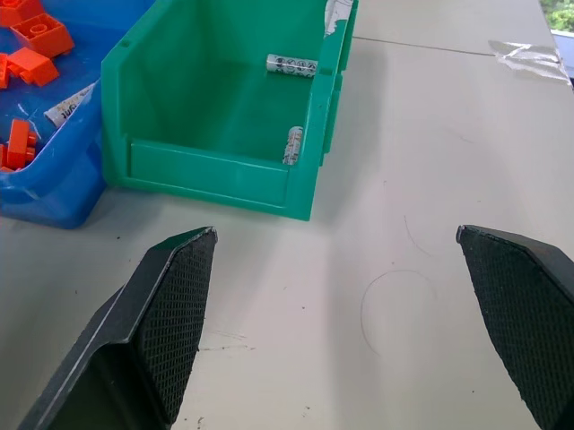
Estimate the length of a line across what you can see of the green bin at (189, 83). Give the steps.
Real size ~ 13.8 cm
Edges: (102, 68), (336, 111)
Size in the image = sqrt((336 - 102)**2 + (111 - 68)**2) = 238 px
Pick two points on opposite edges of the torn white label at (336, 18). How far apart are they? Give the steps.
Real size ~ 1.6 cm
Edges: (325, 18), (348, 18)
Size in the image = 348 - 325 = 23 px
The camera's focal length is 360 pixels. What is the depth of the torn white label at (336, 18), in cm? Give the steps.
Distance = focal length * real size / size in the image = 360 * 1.6 / 23 = 25.0 cm
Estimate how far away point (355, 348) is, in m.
0.178
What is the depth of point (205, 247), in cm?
9.2
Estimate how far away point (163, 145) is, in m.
0.200
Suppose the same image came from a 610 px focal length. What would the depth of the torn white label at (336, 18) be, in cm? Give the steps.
Distance = focal length * real size / size in the image = 610 * 1.6 / 23 = 42.4 cm
